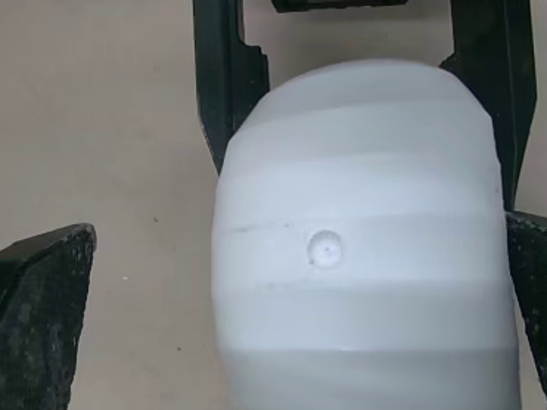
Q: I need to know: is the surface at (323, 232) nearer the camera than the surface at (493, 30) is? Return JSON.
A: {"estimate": true}
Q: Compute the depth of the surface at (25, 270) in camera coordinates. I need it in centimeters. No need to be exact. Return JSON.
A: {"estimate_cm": 7}
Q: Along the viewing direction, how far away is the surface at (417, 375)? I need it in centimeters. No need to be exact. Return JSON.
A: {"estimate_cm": 8}
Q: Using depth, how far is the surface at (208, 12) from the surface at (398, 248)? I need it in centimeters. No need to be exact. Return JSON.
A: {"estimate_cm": 7}
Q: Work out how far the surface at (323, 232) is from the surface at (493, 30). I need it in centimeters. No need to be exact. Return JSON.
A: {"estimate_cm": 7}
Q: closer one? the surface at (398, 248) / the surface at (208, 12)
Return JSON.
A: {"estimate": "surface at (398, 248)"}
